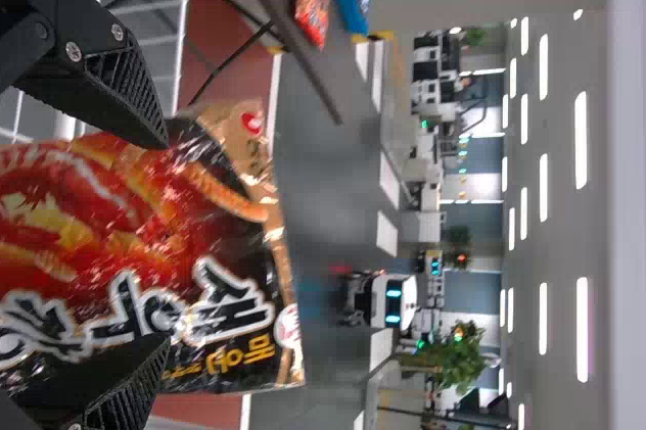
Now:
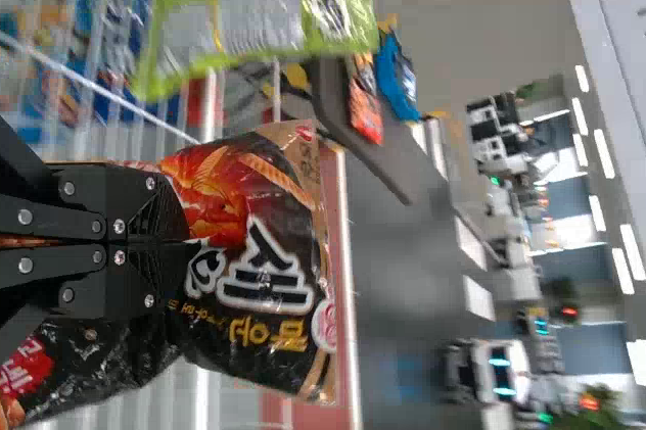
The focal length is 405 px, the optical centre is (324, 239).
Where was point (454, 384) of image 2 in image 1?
[350, 308]
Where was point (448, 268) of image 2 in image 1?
[364, 201]
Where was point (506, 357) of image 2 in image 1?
[401, 291]
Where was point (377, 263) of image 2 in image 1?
[298, 183]
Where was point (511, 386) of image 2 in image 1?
[400, 316]
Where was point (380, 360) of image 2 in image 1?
hidden
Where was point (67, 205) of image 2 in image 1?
moved
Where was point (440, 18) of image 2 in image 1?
out of view
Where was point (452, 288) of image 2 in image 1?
[365, 220]
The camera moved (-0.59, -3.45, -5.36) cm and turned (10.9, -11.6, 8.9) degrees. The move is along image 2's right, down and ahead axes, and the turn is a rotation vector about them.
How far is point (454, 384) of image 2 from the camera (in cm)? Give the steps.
Same point in image 1: (350, 308)
Lens distortion: small
Corrected for the turn = (350, 308) rotated by (-10.9, 11.6, -8.9) degrees = (456, 383)
Parallax in x = 456 - 454 = 2 px, too small to triangulate
Depth by eye: about 389.4 cm
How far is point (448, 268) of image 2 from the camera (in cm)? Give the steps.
Same point in image 1: (364, 201)
Lens distortion: small
Corrected for the turn = (364, 201) rotated by (-10.9, 11.6, -8.9) degrees = (449, 266)
Parallax in y = 266 - 268 = -2 px, too small to triangulate
Depth by eye: about 480.4 cm
